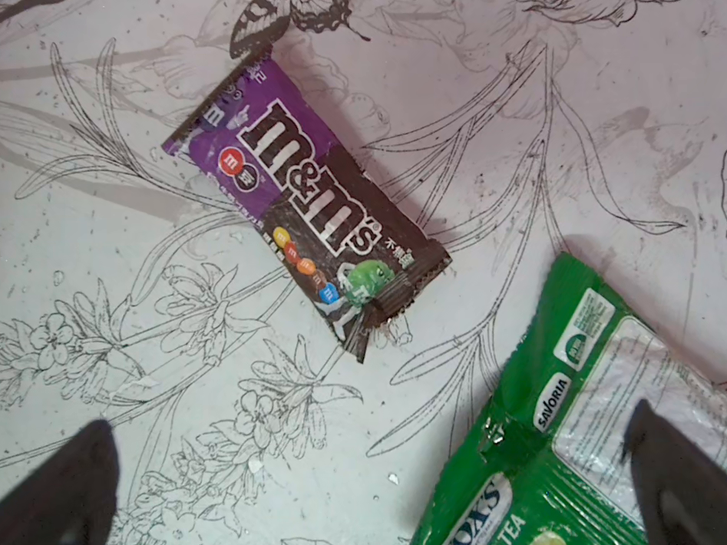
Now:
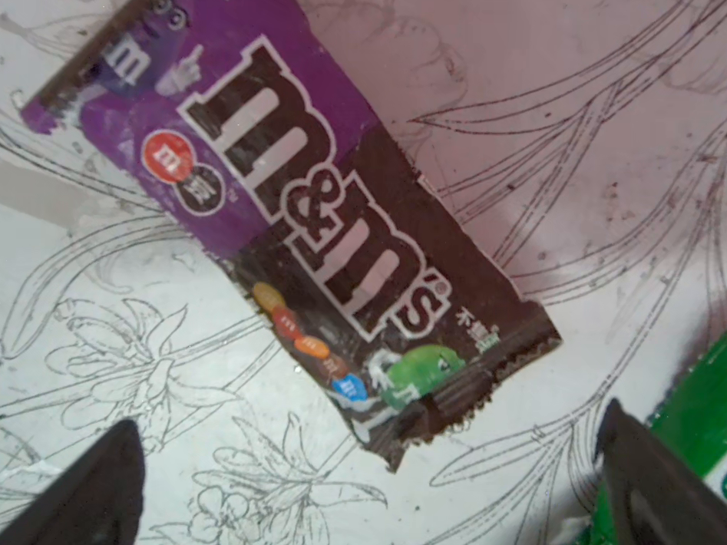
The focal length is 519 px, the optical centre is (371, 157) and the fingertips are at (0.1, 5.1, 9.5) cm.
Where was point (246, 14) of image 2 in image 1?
[269, 89]
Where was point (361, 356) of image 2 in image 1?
[333, 268]
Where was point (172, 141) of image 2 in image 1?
[233, 152]
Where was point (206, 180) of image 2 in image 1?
[249, 172]
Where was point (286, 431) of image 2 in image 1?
[296, 347]
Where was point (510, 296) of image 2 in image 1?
[418, 234]
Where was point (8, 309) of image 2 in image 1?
[136, 274]
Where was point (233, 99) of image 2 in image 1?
[263, 128]
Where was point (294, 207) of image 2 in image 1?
[293, 180]
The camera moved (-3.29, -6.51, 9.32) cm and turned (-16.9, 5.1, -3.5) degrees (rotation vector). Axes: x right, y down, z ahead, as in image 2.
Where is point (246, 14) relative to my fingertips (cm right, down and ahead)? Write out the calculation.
Match in image 1: (269, 89)
Lens distortion: small
Without the rotation = (269, 89) rotated by (16.9, -5.1, 3.5) degrees = (218, -90)
Parallax in y = -90 − 14 = -104 px
Pixels from centre = -90 − 157 = -247 px
Depth = (focal length × move down − pixels from centre × move ahead) ÷ parallax = (519 × (-6.51) − (-247) × 9.32) ÷ (-104) = (-3378.69 − (-2302.04)) ÷ (-104) = -1076.65 ÷ (-104) = 10.4 cm
Right of the camera ≈ -2.5 cm
Down from the camera ≈ -2.7 cm
Offset = (right, down, depth) − fingertips = (-2.5, -2.7, 10.4) − (0.1, 5.1, 9.5) = (-2.6, -7.8, 0.9) cm
Is that point where the fingertips would close? no
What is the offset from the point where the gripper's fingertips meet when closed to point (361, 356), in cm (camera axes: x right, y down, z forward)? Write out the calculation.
Match in image 1: (333, 268)
Lens distortion: small
Without the rotation = (333, 268) rotated by (16.9, -5.1, 3.5) degrees = (285, 110)
Parallax in y = 110 − 356 = -246 px
Pixels from centre = 110 − 157 = -47 px
Depth = (focal length × move down − pixels from centre × move ahead) ÷ parallax = (519 × (-6.51) − (-47) × 9.32) ÷ (-246) = (-3378.69 − (-438.04)) ÷ (-246) = -2940.65 ÷ (-246) = 12.0 cm
Right of the camera ≈ -0.2 cm
Down from the camera ≈ 4.3 cm
Offset = (right, down, depth) − fingertips = (-0.2, 4.3, 12.0) − (0.1, 5.1, 9.5) = (-0.3, -0.8, 2.5) cm
Is that point where the fingertips would close? no
